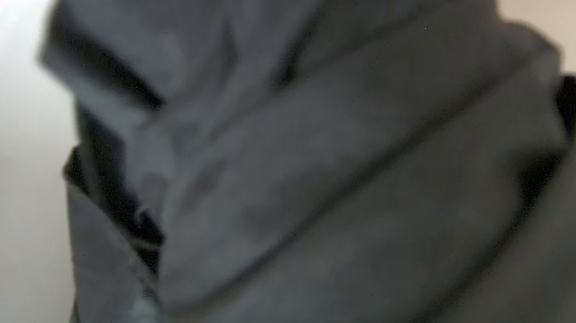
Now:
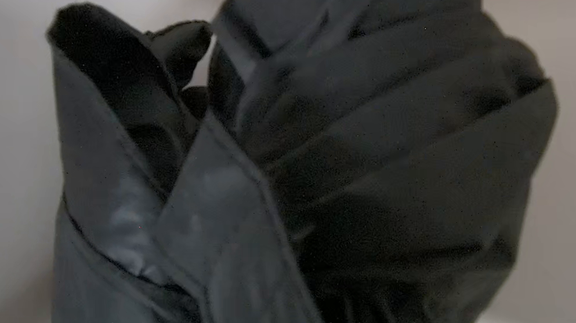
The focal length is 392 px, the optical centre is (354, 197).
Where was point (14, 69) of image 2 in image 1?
[10, 217]
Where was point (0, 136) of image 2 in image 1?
out of view
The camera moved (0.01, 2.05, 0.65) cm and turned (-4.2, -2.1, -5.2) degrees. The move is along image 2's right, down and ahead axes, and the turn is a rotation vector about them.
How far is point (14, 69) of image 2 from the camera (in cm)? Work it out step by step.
Match in image 1: (10, 217)
Lens distortion: small, but non-square pixels can throw off triangulation
Estimated depth ≈ 10.3 cm
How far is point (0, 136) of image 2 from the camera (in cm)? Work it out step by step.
Match in image 1: out of view, so can't triangulate
Estimated depth ≈ 10.4 cm
